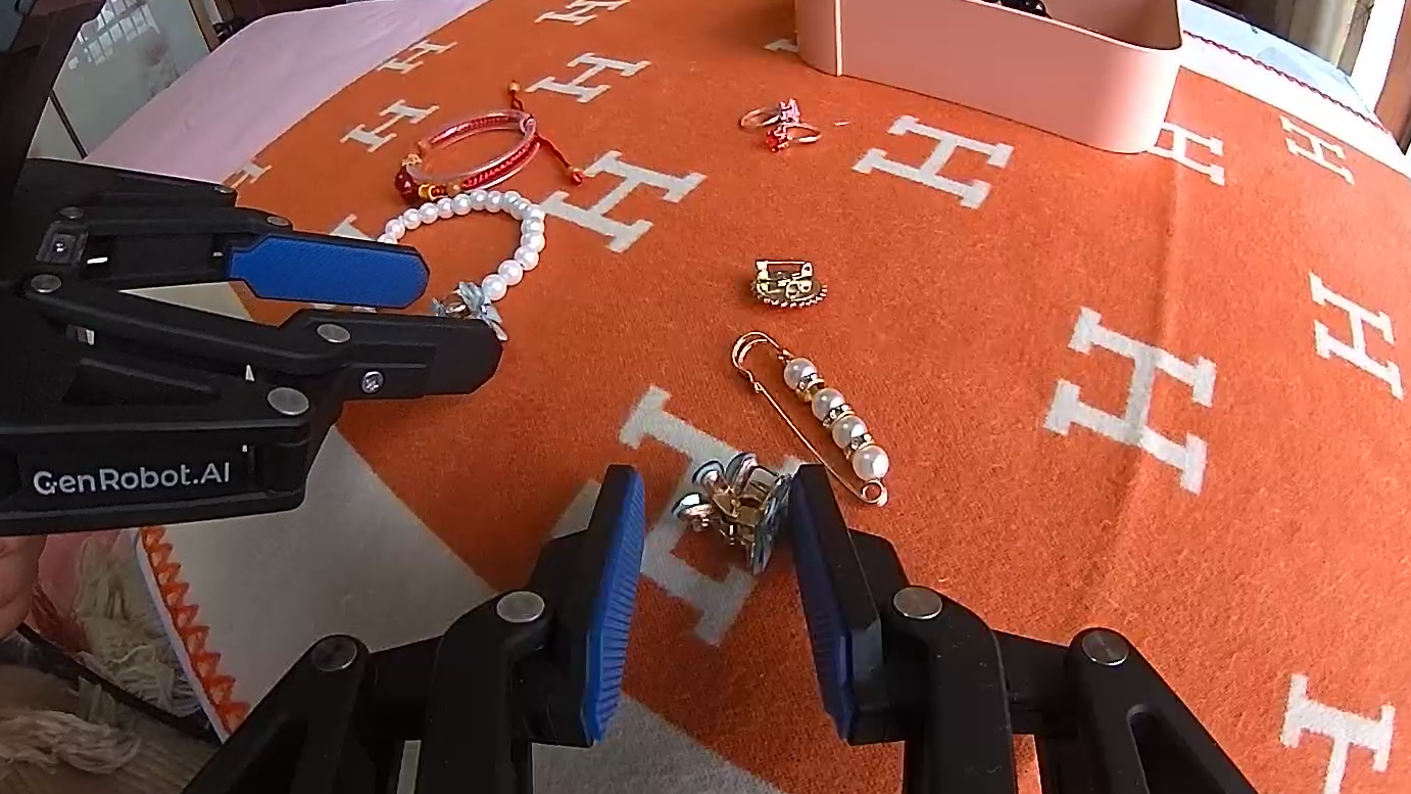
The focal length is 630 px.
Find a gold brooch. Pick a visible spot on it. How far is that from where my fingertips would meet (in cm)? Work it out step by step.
Where the fingertips would meet: at (716, 508), depth ~ 12.9 cm
Gold brooch: at (784, 281), depth ~ 16.5 cm
Forward = object depth - fingertip depth = 16.5 - 12.9 = 3.6 cm
Right of the fingertips ~ 1.8 cm
Down from the fingertips ~ -5.1 cm
Distance = sqrt(forward**2 + right**2 + down**2) = sqrt(3.6**2 + 1.8**2 + (-5.1)**2) = 6.5 cm
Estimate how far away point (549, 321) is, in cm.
17.3
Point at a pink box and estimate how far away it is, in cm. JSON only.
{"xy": [1090, 74], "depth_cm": 18.3}
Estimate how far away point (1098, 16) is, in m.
0.255
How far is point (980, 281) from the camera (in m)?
0.162
